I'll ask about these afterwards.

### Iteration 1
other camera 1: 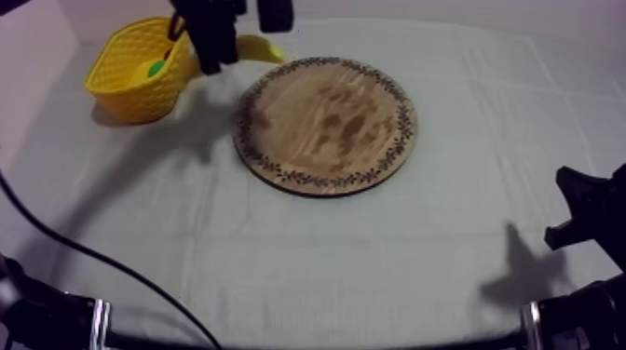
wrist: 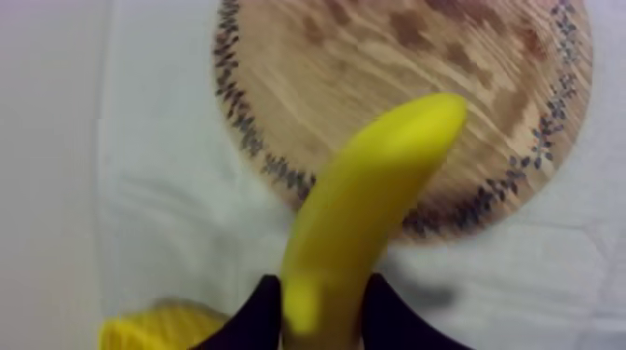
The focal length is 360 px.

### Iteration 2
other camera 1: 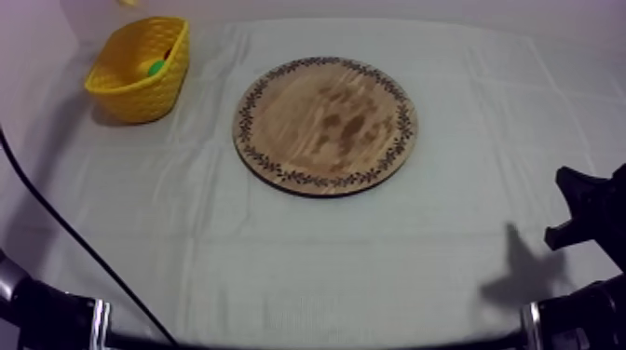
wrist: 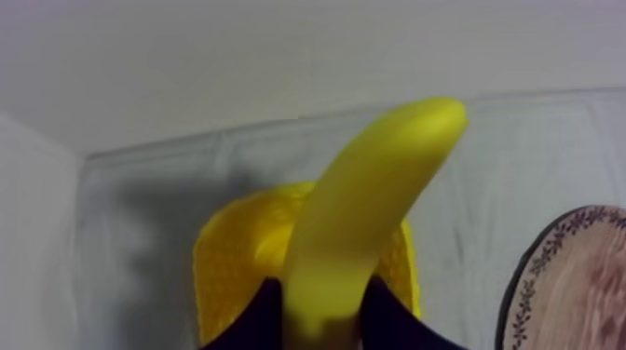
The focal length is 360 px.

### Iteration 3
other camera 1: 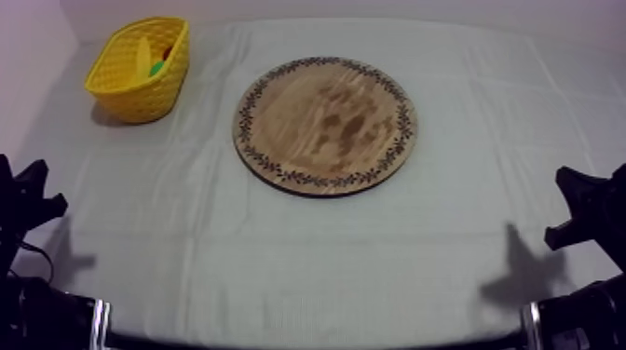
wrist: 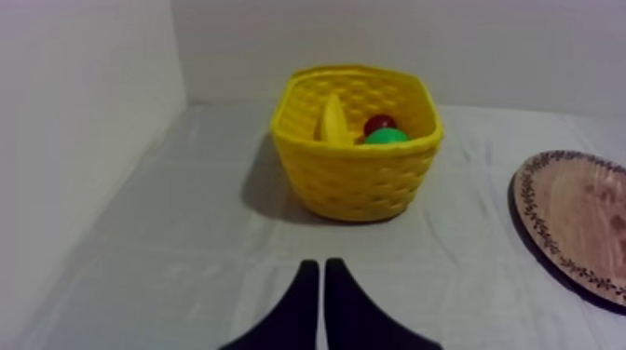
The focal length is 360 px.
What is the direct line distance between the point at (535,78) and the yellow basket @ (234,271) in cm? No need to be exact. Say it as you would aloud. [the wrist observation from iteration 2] forty-four centimetres
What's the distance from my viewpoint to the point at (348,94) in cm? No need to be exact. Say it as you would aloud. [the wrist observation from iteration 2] forty-two centimetres
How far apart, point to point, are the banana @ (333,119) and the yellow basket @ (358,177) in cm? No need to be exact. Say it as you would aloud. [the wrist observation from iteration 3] nineteen centimetres
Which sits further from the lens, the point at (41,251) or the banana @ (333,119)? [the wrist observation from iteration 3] the banana @ (333,119)
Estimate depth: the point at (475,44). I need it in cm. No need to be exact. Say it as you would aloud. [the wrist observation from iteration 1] twenty-six centimetres
